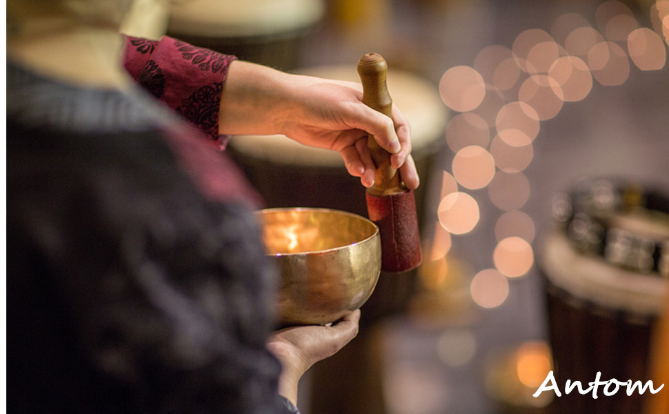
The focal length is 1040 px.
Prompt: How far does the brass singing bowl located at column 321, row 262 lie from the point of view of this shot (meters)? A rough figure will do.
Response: 0.86 meters.

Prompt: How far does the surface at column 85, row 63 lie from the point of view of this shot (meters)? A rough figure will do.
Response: 0.76 meters.

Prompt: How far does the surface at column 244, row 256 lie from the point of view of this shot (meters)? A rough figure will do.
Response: 0.76 meters.

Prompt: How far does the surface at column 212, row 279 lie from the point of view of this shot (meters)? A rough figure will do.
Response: 0.75 meters.

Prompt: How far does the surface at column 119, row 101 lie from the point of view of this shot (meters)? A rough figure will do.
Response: 0.76 meters.

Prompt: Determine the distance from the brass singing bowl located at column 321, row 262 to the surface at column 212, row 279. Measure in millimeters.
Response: 139 millimeters.

